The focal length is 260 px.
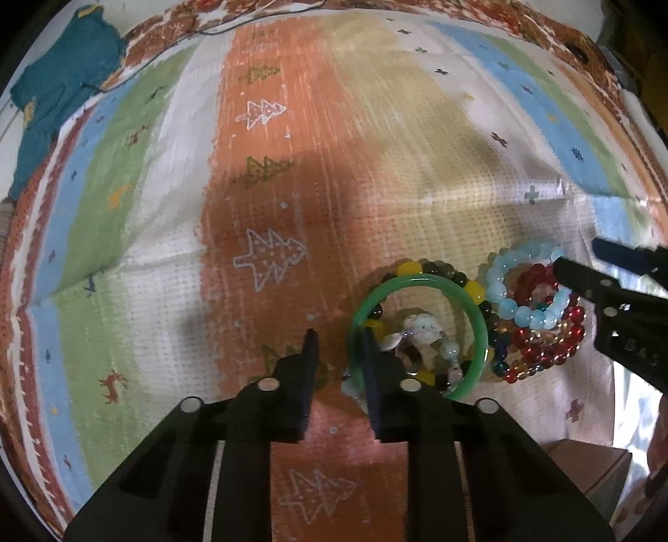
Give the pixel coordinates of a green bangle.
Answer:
(422, 280)

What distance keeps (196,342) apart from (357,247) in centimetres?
10.6

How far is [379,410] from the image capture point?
7.0cm

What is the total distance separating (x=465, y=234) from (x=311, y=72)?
20.5cm

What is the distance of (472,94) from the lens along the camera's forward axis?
184 millimetres

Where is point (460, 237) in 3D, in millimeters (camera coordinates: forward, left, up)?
(144, -75, 23)

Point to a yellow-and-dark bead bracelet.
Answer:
(474, 289)

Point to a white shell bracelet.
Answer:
(422, 329)

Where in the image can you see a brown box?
(592, 463)

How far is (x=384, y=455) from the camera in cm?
11.1

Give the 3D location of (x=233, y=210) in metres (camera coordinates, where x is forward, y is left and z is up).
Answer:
(0.141, 0.063, 0.039)

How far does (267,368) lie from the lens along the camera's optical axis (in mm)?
124

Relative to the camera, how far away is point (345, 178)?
151 mm

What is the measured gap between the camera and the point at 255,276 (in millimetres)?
138

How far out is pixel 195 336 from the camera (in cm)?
12.6

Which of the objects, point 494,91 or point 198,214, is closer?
point 198,214

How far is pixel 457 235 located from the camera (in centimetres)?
14.4

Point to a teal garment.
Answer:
(62, 84)

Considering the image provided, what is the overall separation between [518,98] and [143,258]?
1.308 ft

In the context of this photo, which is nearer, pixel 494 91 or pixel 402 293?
pixel 402 293

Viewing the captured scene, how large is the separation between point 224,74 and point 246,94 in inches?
2.63

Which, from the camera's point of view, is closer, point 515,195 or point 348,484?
point 348,484

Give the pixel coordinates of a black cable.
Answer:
(235,26)
